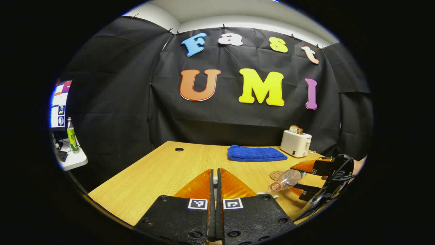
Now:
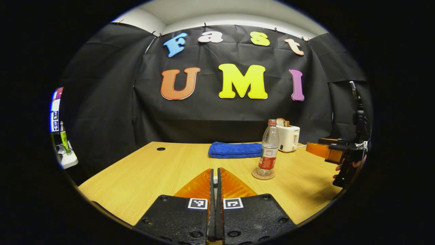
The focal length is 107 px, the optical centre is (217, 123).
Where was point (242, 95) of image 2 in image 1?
[260, 101]
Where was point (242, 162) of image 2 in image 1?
[260, 165]
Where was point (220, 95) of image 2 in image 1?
[240, 99]
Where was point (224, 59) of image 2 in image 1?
[245, 64]
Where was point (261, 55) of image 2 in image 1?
[280, 62]
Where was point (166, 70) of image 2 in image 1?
[185, 70]
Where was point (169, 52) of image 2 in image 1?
[187, 51]
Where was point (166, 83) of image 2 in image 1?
[185, 83]
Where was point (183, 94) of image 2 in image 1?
[203, 96]
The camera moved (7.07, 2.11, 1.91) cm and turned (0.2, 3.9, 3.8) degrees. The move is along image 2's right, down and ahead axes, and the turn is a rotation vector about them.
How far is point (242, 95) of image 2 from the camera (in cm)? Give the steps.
In image 1: (260, 101)
Lens distortion: too large to triangulate
Estimated depth: about 64.5 cm
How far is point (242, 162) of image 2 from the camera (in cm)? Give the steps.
In image 1: (260, 165)
Lens distortion: too large to triangulate
Estimated depth: about 42.5 cm
